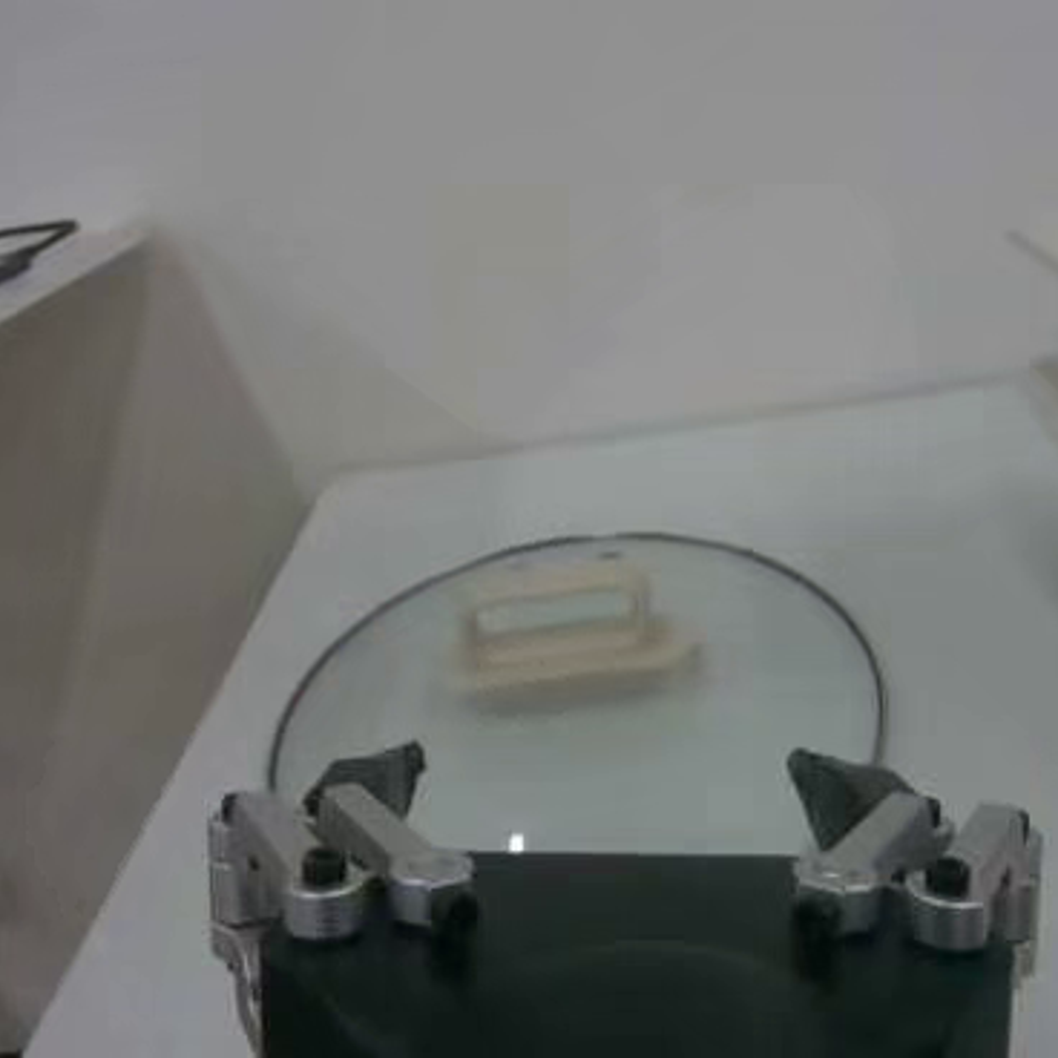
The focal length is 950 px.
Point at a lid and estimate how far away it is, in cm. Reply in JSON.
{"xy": [610, 674], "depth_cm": 44.9}
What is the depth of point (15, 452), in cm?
70.9
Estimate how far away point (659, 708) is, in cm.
42.6
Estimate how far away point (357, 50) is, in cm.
57.3
